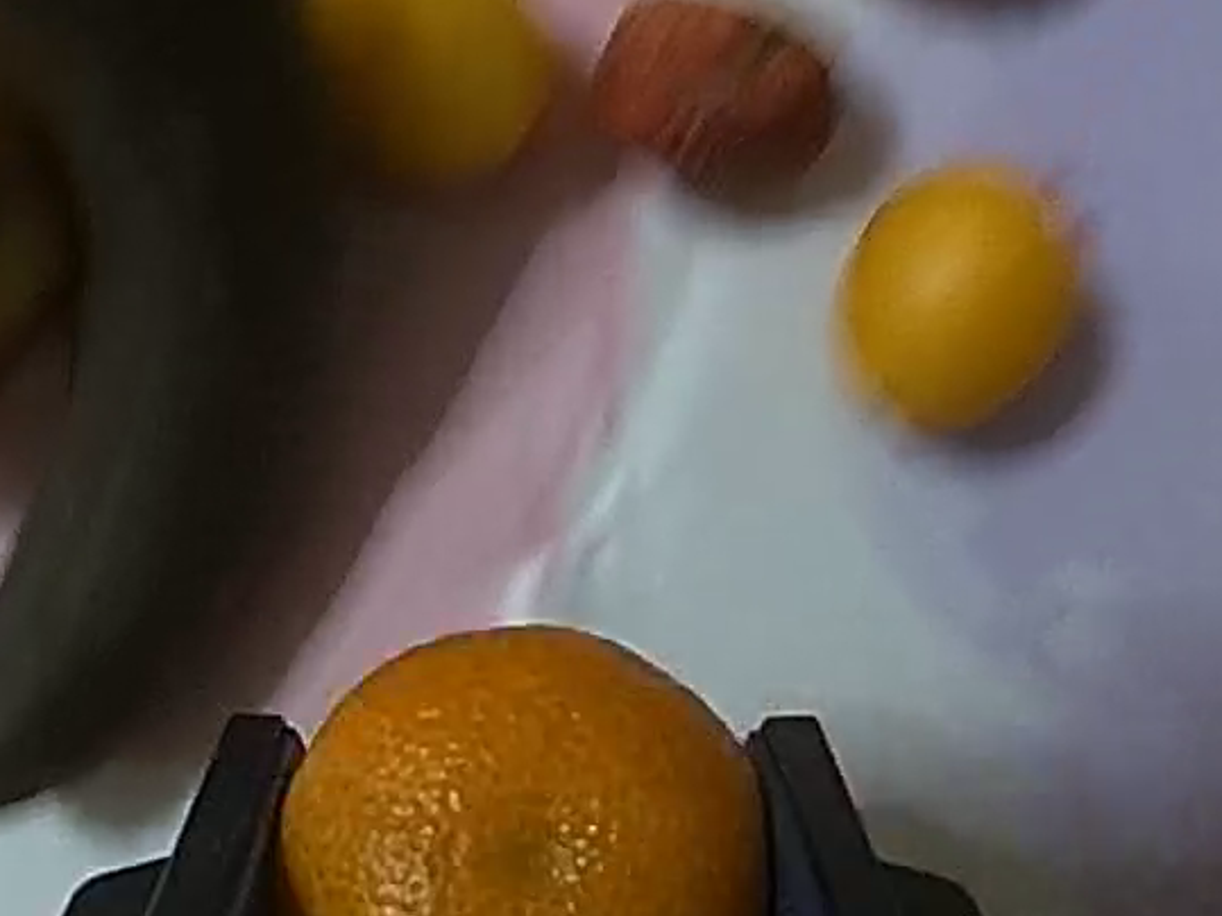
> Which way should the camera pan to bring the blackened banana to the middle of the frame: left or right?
left
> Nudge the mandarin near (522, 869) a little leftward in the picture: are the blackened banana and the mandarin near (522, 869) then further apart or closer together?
closer together
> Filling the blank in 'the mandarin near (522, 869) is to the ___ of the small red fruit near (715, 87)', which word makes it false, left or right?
right
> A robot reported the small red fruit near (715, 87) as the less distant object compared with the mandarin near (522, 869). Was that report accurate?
no
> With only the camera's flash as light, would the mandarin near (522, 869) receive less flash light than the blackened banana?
no
